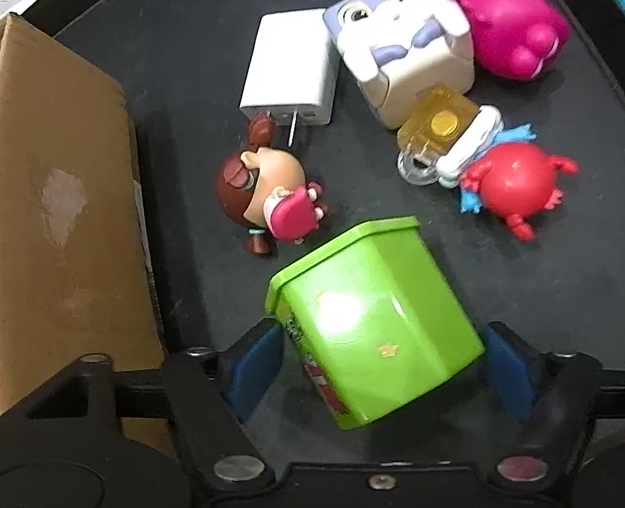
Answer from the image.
The z-distance from the camera to point (x=429, y=245) is 17.7 centimeters.
The distance from the camera to point (x=63, y=299) is 14.1 centimeters.
Comparing point (x=295, y=306) and point (x=318, y=206), the more distant object is point (x=318, y=206).
The vector from point (x=410, y=48) to point (x=63, y=299) has a length of 14.4 centimeters.
Between point (x=410, y=48) and point (x=181, y=289), the one lying at greater depth is point (x=181, y=289).
